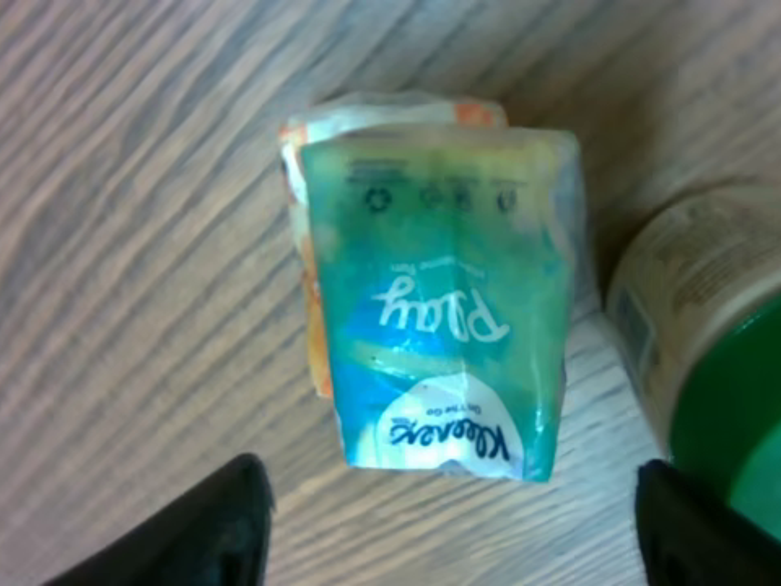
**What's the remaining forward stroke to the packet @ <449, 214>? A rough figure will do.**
About 0.02 metres

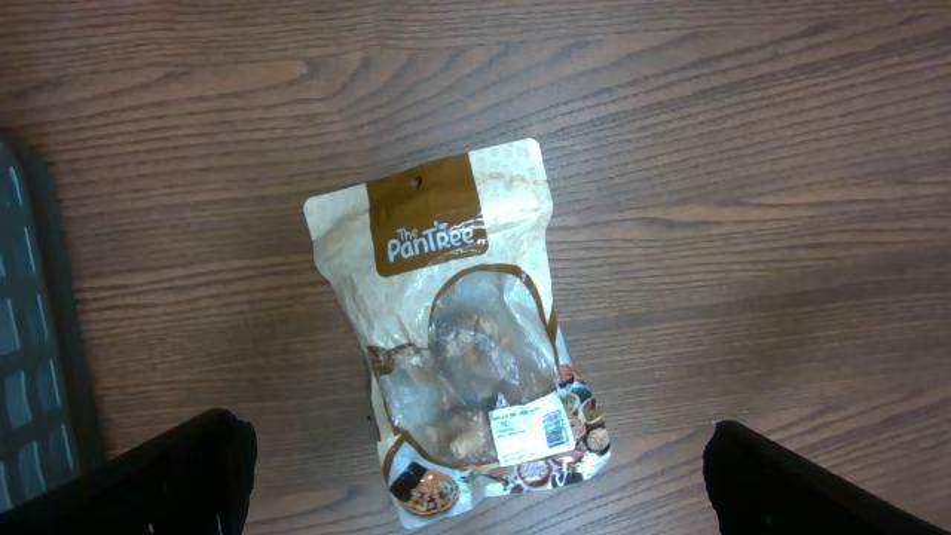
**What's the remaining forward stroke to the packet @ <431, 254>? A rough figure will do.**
About 0.19 metres

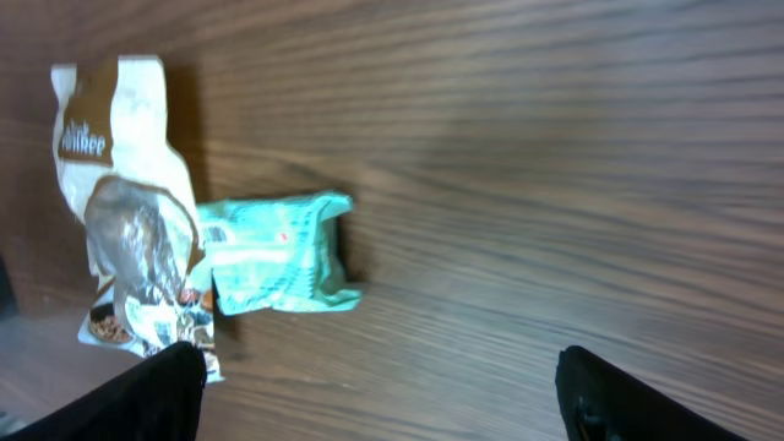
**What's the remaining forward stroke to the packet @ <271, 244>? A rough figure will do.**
About 0.13 metres

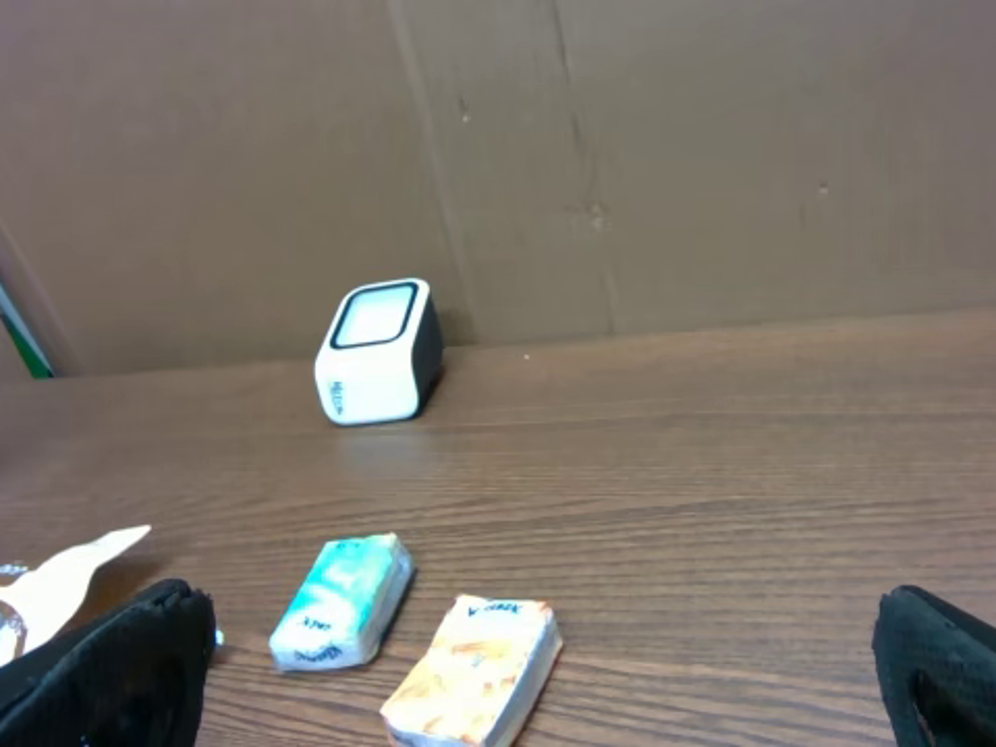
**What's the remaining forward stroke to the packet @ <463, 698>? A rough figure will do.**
About 0.13 metres

